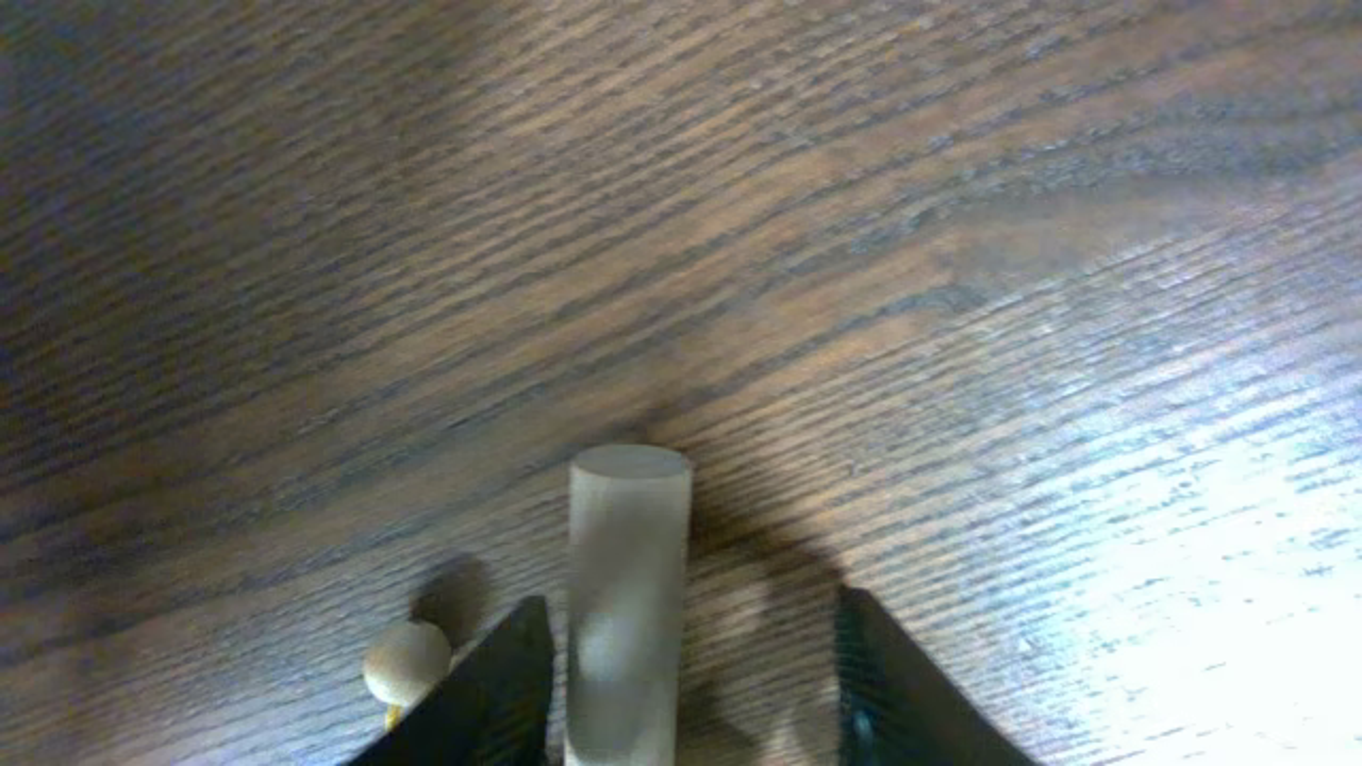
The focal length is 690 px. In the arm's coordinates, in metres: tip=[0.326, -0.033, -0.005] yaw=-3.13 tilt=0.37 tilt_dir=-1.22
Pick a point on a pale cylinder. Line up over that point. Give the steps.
Pale cylinder: at (628, 596)
Going straight down, the gripper lands at: (673, 633)
Gap right in the image: about -0.005 m
Gap up in the image: about 0.009 m
Image right, in the arm's axes = (cos(yaw), sin(yaw)) = (cos(-3.13), sin(-3.13)) = (-1.000, -0.012)
Image up, in the arm's axes = (-sin(yaw), cos(yaw)) = (0.012, -1.000)
Move = gap right * image right + gap up * image up = -0.005 * (-1.000, -0.012) + 0.009 * (0.012, -1.000) = (0.005, -0.009) m
Goal = tip + move = (0.326, -0.033) + (0.005, -0.009) = (0.331, -0.042) m
Distance to move = sqrt(0.005^2 + (-0.009)^2) = 0.010 m
Lined up to begin with (within 0.02 m)? 0.010 < 0.02, so yes
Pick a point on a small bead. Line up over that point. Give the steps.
Small bead: at (405, 660)
Going straight down, the gripper lands at: (673, 633)
Gap right in the image: about -0.039 m
Gap up in the image: about -0.006 m
Image right, in the arm's axes = (cos(yaw), sin(yaw)) = (cos(-3.13), sin(-3.13)) = (-1.000, -0.012)
Image up, in the arm's axes = (-sin(yaw), cos(yaw)) = (0.012, -1.000)
Move = gap right * image right + gap up * image up = -0.039 * (-1.000, -0.012) + (-0.006) * (0.012, -1.000) = (0.039, 0.006) m
Goal = tip + move = (0.326, -0.033) + (0.039, 0.006) = (0.365, -0.027) m
Distance to move = sqrt(0.039^2 + 0.006^2) = 0.039 m
Lined up to begin with (within 0.02 m)? 0.039 >= 0.02, so no
